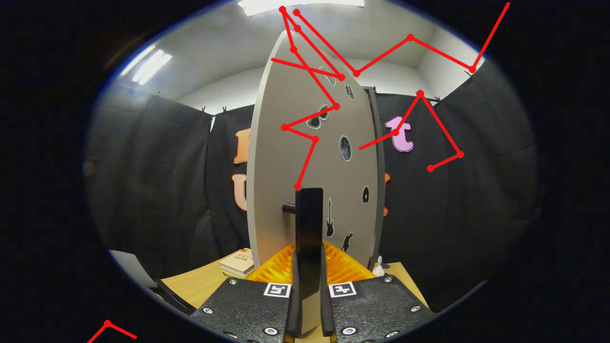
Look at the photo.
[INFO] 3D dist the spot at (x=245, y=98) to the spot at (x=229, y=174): 124.7 centimeters
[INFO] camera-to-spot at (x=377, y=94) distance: 87.6 centimeters
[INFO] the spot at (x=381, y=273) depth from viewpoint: 53.7 centimeters
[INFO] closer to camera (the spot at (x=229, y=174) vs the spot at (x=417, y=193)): the spot at (x=417, y=193)
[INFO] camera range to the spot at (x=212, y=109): 173.1 centimeters
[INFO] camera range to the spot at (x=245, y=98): 157.8 centimeters
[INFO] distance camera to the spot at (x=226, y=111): 115.0 centimeters
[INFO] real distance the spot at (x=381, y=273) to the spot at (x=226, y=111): 172.8 centimeters
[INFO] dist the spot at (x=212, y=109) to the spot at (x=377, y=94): 211.3 centimeters
